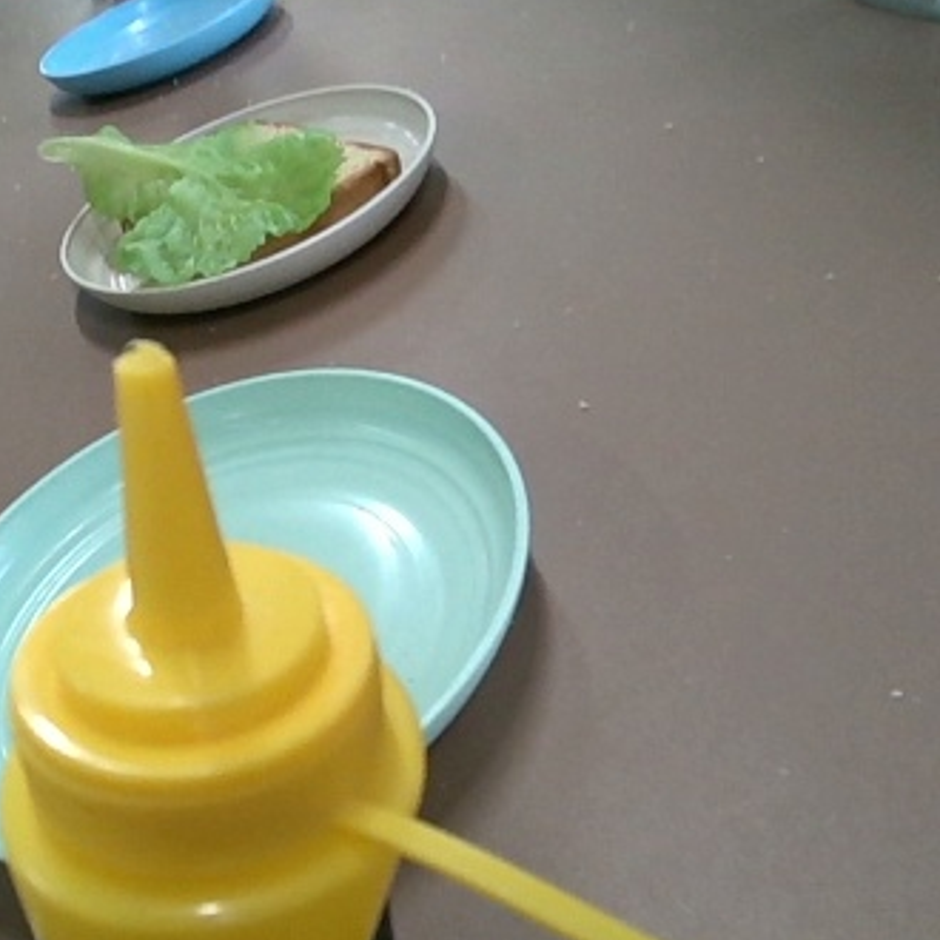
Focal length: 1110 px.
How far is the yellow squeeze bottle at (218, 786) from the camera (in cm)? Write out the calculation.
Real span ~ 3.0 cm
Endpoints: (14, 726), (339, 822)
Span in the image = sqrt((339 - 14)**2 + (822 - 726)**2) = 339 px
Distance from the camera = focal length * real span / span in the image = 1110 * 3.0 / 339 = 9.8 cm
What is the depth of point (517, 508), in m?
0.304
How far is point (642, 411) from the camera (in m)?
0.361
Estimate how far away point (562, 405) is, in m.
0.376
